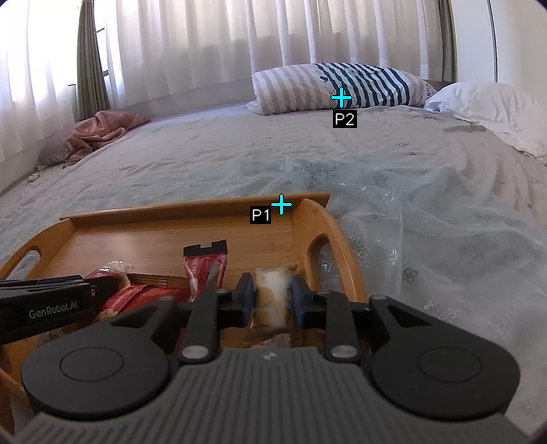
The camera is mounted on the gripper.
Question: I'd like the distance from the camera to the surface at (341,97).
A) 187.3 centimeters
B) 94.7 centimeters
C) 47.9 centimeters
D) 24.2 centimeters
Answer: B

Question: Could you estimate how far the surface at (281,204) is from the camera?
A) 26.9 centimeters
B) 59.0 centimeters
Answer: A

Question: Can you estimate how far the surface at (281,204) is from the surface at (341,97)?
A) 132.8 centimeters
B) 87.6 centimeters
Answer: B

